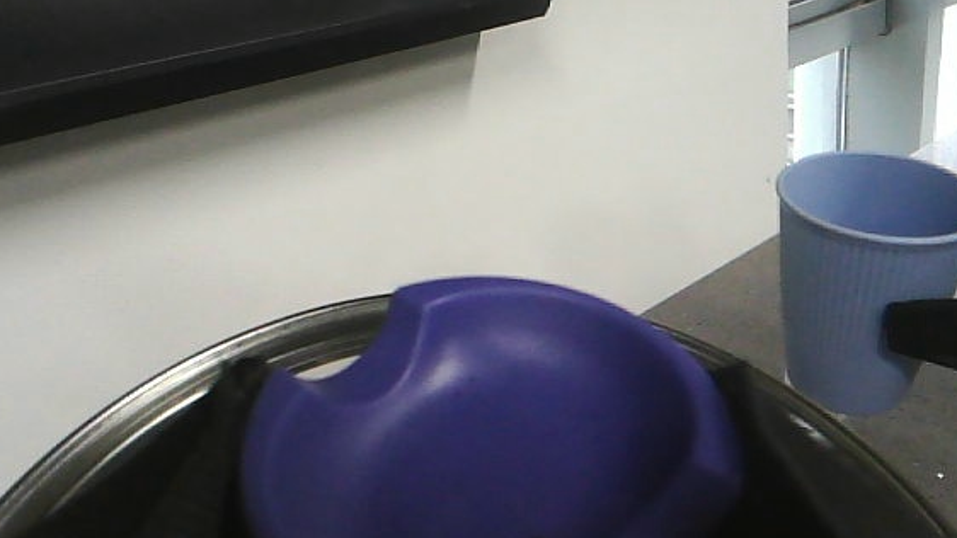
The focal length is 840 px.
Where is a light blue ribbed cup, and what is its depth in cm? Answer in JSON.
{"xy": [893, 208], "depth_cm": 38.6}
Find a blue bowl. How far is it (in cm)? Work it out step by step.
Pixel: (521, 460)
Edge pixels: (244, 452), (738, 452)
Size in pixels = 738 − 244 = 494 px
True size ≈ 5.1 cm
Depth = focal length × true size ÷ size in pixels = 840 × 5.1 ÷ 494 = 8.7 cm
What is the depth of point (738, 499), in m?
0.085
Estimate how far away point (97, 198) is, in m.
0.438
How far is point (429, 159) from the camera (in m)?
0.576
